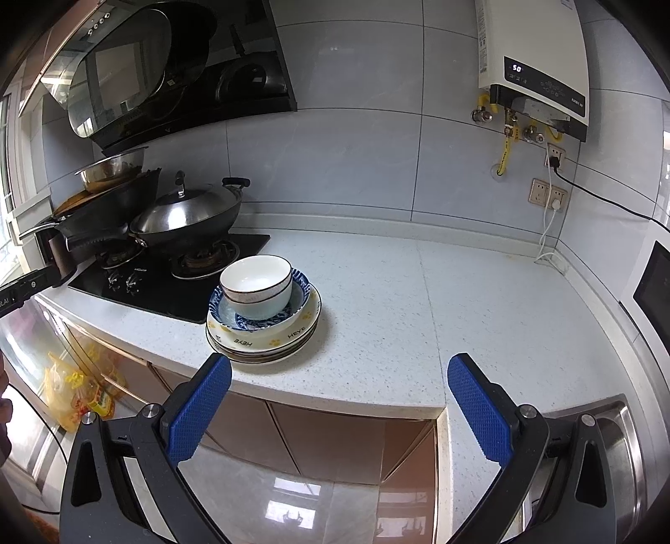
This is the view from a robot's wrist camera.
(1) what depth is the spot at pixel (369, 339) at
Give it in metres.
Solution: 0.453 meters
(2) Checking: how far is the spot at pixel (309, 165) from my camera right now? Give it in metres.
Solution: 0.732 meters
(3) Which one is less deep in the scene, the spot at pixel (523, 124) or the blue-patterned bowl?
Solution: the blue-patterned bowl
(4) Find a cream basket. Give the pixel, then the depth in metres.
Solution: not visible
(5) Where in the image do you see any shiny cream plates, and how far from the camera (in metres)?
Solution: (268, 341), 0.365 meters
